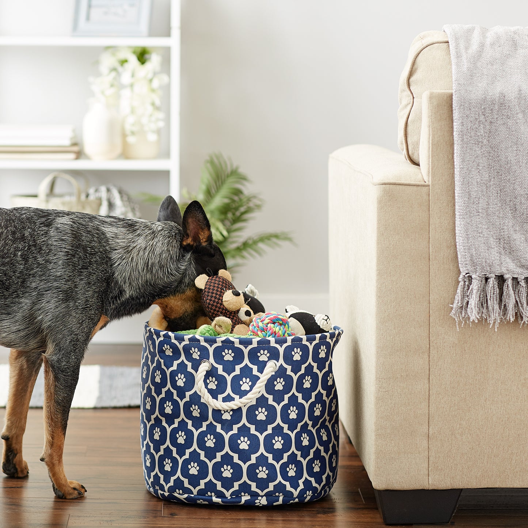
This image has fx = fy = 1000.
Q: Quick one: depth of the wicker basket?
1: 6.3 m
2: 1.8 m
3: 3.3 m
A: 3: 3.3 m
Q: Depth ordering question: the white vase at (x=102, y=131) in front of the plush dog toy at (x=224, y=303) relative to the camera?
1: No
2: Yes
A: 1: No
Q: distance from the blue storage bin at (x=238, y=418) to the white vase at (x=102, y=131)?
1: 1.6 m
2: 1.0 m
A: 1: 1.6 m
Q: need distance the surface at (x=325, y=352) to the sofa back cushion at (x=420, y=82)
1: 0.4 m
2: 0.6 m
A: 2: 0.6 m
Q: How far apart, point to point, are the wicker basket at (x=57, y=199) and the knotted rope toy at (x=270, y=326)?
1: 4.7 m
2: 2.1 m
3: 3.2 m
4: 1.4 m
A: 4: 1.4 m
